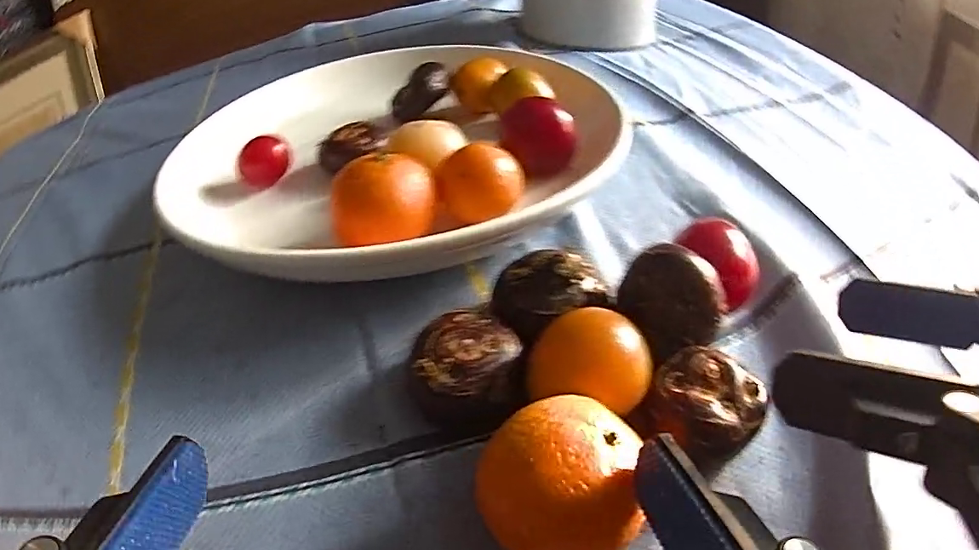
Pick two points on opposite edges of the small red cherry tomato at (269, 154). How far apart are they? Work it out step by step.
True size ~ 3.2 cm
Edges: (244, 180), (284, 139)
Size in the image = sqrt((284 - 244)**2 + (180 - 139)**2) = 57 px
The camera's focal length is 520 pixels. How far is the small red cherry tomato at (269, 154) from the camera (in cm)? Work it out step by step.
Depth = focal length * true size / size in the image = 520 * 3.2 / 57 = 29.2 cm
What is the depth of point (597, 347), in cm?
14.5
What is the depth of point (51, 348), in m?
0.221
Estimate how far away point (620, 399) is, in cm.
14.2
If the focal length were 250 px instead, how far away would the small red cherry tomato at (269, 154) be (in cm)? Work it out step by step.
Depth = focal length * true size / size in the image = 250 * 3.2 / 57 = 14.0 cm
